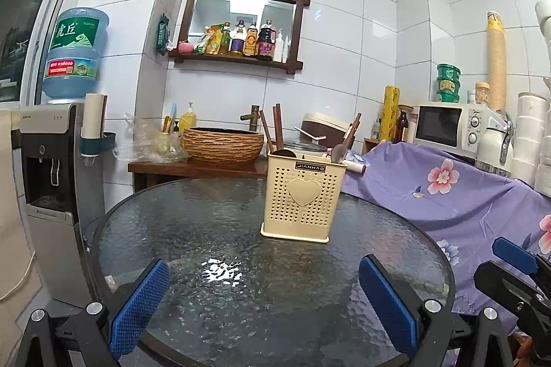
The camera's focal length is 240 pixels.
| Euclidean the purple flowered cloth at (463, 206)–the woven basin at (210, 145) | 40 inches |
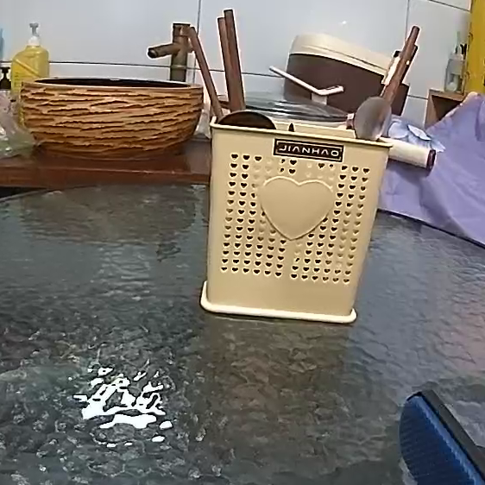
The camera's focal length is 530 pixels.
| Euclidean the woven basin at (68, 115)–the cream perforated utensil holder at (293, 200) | 26 inches |
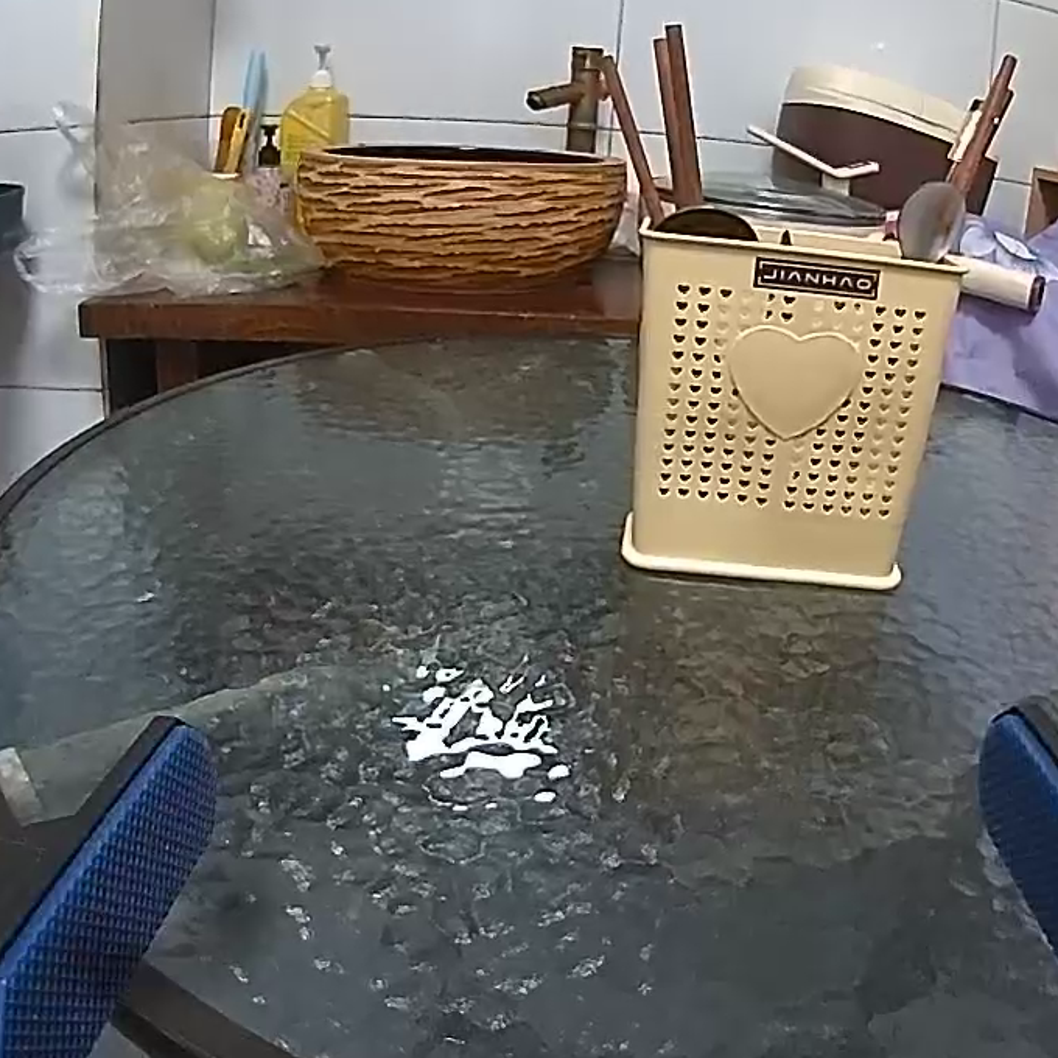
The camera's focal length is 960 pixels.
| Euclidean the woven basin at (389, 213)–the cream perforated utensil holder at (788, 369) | 25 inches |
